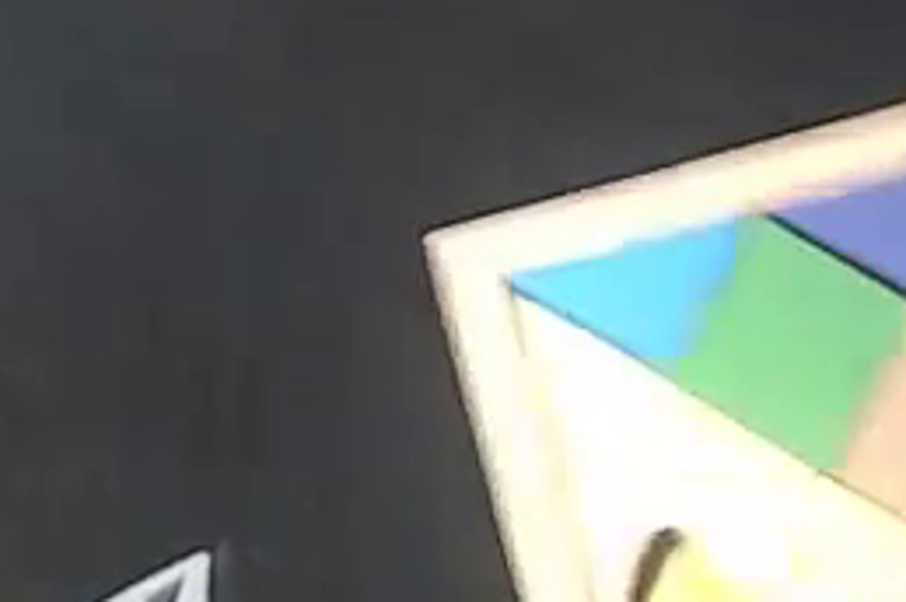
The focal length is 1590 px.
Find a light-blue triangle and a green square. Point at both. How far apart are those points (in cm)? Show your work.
Light-blue triangle: at (641, 295), depth ≈ 30.3 cm
Green square: at (799, 337), depth ≈ 29.9 cm
Offset in the image plane ≈ 3.0 cm
Depth offset = 30.3 − 29.9 = 0.4 cm
Distance = √(offset in the image plane² + depth offset²) = √(3.0² + 0.4²) = 3.0 cm
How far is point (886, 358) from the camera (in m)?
0.30
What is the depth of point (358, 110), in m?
0.32
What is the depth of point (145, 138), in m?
0.33
